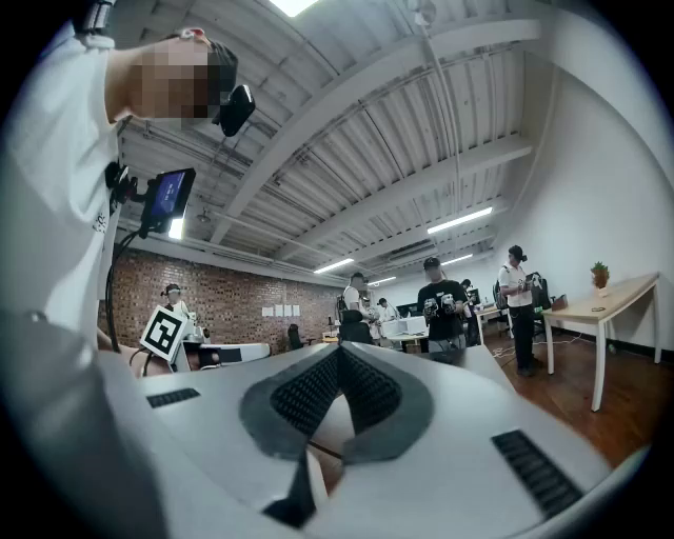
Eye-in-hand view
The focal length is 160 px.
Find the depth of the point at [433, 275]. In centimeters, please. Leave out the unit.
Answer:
141.3
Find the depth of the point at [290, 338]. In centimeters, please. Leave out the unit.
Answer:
347.2
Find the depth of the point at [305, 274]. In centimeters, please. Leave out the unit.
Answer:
486.6
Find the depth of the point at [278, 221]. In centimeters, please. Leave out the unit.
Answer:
286.6
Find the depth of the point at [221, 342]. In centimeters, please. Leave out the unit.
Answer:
259.7
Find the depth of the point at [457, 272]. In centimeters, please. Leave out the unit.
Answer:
438.2
